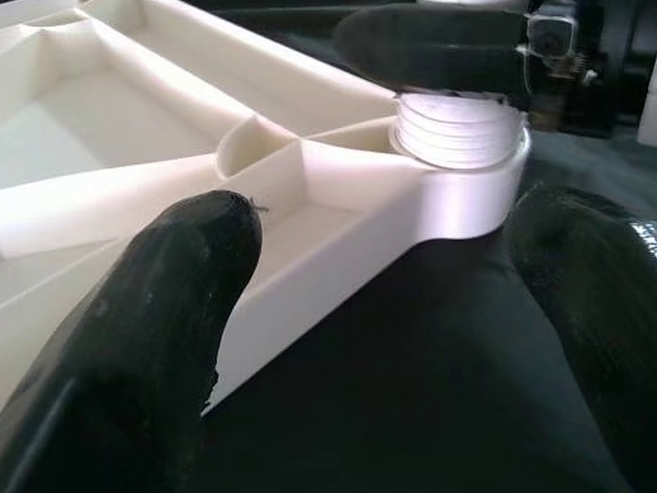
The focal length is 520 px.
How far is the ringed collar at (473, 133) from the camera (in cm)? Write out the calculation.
True size: about 4.8 cm
Edge pixels: (393, 128), (519, 137)
Size in pixels = sqrt((519 - 393)^2 + (137 - 128)^2) = 126 px
Depth = focal length * true size / size in pixels = 520 * 4.8 / 126 = 19.8 cm
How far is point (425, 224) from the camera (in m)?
0.212
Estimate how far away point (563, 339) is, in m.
0.083
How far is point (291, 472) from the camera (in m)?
0.148
